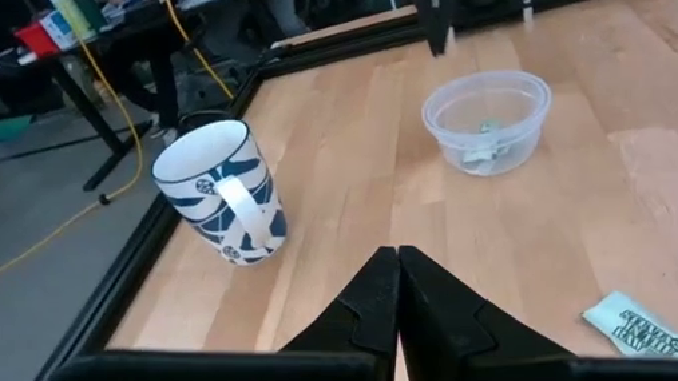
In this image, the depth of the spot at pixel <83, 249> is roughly 2.23 metres.
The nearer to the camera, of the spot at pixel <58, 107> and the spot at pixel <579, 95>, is the spot at pixel <579, 95>.
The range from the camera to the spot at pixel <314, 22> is 3.11 metres.
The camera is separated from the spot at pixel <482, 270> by 0.30 metres.
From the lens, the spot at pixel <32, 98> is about 4.25 metres away.
